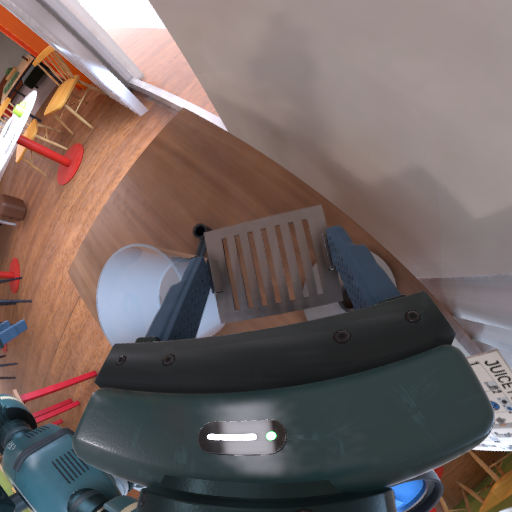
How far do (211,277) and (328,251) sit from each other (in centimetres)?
7.8

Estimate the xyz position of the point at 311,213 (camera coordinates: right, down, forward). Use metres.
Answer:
(0.039, -0.030, 0.163)

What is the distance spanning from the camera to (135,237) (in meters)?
0.53

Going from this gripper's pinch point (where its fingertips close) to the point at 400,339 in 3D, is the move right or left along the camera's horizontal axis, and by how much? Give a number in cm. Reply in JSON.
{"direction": "right", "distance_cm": 2.9}

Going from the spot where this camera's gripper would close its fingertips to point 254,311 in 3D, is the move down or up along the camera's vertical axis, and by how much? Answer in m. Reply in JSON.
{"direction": "down", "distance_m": 0.040}

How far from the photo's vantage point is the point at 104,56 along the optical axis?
1101mm

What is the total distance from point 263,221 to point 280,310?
0.211 ft

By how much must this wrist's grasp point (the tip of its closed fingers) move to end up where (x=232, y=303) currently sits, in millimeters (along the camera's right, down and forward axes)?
(-24, 35, 15)

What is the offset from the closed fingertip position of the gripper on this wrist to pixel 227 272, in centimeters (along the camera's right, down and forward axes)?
(-2.8, 1.3, 1.7)

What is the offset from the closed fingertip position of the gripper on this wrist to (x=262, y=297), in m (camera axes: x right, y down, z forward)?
(0.006, 0.082, 0.305)

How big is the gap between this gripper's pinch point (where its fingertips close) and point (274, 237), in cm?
1.9

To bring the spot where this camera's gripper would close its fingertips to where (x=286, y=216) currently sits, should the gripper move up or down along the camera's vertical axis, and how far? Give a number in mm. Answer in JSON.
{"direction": "up", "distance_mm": 28}

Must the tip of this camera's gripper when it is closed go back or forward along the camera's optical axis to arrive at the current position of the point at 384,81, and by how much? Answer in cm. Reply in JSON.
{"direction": "forward", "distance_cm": 9.9}

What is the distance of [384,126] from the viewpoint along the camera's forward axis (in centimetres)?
34.3

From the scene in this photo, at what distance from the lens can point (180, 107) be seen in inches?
51.32

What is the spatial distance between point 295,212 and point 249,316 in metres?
0.08

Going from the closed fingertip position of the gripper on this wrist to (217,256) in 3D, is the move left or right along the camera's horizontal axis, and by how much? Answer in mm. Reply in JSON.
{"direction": "left", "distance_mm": 35}

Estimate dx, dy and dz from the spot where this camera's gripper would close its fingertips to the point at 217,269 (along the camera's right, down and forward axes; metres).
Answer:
(-0.034, 0.010, 0.014)

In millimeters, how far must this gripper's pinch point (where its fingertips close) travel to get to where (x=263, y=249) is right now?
15

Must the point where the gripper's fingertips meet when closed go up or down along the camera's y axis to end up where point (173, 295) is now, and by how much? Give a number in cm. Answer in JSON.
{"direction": "down", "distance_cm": 2.2}
